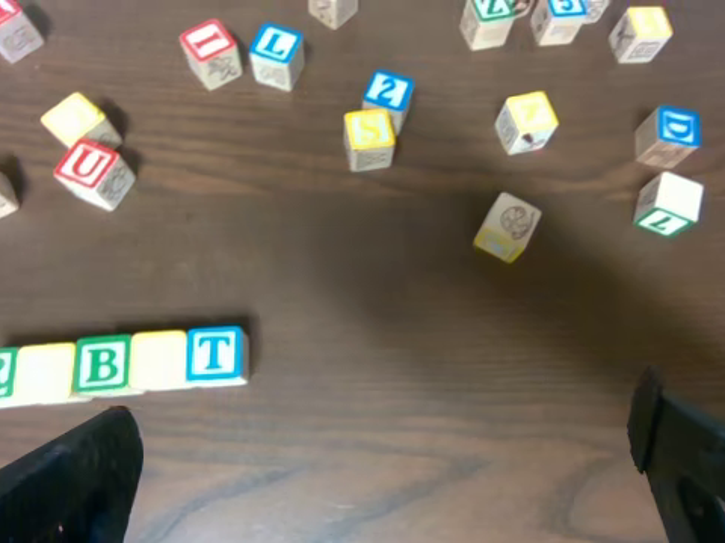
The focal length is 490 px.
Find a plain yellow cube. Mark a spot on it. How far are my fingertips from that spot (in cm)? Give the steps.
Where the fingertips would meet: pixel (379, 449), depth ~ 9.5 cm
Plain yellow cube: pixel (159, 347), depth ~ 27.4 cm
Forward = object depth - fingertip depth = 27.4 - 9.5 = 17.9 cm
Right of the fingertips ~ -12.4 cm
Down from the fingertips ~ 0.9 cm
Total distance = sqrt(forward**2 + right**2 + down**2) = sqrt(17.9**2 + (-12.4)**2 + 0.9**2) = 21.8 cm
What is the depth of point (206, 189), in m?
0.341
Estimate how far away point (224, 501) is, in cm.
28.0
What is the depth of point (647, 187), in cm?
35.8
